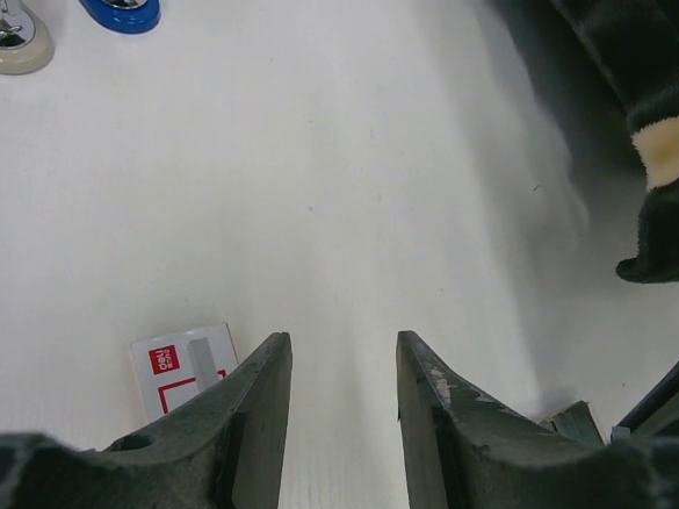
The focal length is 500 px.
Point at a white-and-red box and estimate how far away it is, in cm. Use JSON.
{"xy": [183, 360], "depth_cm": 20.1}
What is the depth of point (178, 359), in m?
0.201
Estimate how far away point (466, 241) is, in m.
0.297
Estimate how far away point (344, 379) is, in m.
0.236
